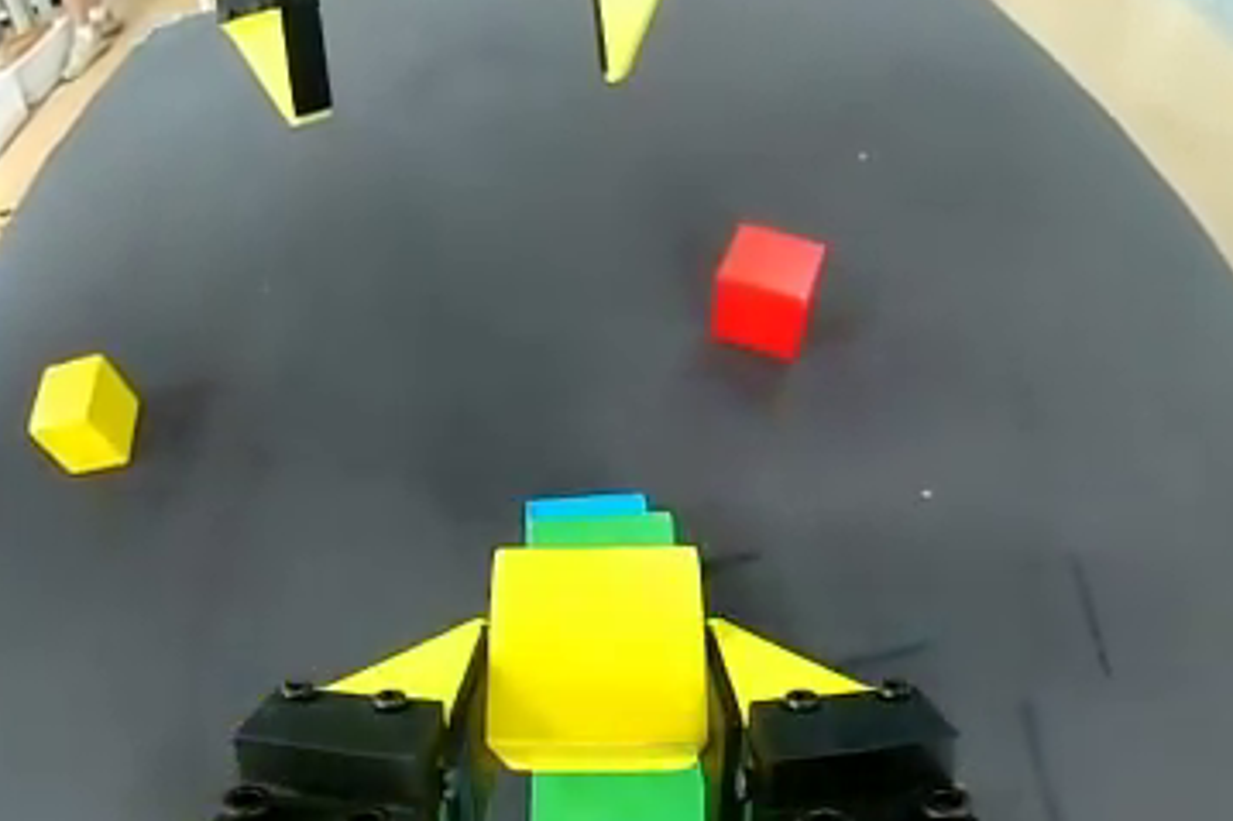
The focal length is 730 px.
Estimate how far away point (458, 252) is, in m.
0.280
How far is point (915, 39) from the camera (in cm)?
39.5
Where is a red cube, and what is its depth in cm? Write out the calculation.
Position in the image: (774, 269)
Edges: (748, 346), (780, 233)
Apparent size = √((780 − 748)² + (346 − 233)²) = 117 px
True size ≈ 3.9 cm
Distance from the camera = focal length × true size / apparent size = 730 × 3.9 / 117 = 24.3 cm
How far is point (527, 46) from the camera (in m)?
0.388
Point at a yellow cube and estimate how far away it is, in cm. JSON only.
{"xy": [87, 407], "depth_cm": 20.1}
